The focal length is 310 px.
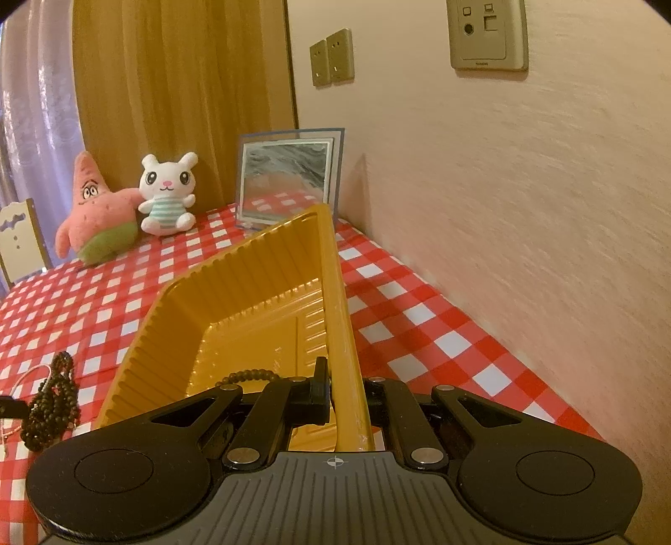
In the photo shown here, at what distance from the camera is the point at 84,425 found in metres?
0.22

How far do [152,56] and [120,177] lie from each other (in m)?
0.28

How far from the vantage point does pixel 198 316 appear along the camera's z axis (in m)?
0.29

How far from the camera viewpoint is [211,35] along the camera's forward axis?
472mm

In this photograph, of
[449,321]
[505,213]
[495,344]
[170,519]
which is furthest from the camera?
[449,321]

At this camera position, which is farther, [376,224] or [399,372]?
[376,224]

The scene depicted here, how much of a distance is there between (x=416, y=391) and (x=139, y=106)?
28.71 inches

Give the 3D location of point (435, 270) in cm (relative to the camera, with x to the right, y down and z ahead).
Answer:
(12.0, -2.3, 36.2)

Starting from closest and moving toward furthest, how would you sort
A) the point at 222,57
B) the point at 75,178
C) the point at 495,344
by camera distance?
1. the point at 495,344
2. the point at 75,178
3. the point at 222,57

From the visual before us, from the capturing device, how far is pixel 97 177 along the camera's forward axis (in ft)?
1.62

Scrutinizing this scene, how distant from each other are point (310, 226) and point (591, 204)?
0.732ft

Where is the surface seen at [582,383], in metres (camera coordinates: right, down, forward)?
(0.200, 0.076, 0.186)

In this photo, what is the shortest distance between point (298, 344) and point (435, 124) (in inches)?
9.95

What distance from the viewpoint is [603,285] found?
0.16 metres

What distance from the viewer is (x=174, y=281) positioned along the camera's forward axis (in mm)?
274

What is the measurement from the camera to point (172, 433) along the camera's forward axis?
60mm

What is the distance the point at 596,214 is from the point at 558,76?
3.96 inches

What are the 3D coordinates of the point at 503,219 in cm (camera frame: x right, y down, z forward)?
(14.6, -6.1, 23.9)

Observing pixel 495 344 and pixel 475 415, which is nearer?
pixel 475 415

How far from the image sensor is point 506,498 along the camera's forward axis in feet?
0.13

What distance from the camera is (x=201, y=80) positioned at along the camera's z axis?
523 mm

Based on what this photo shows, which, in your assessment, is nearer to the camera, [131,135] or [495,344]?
[495,344]

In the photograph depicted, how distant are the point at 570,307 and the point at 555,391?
3.17 inches
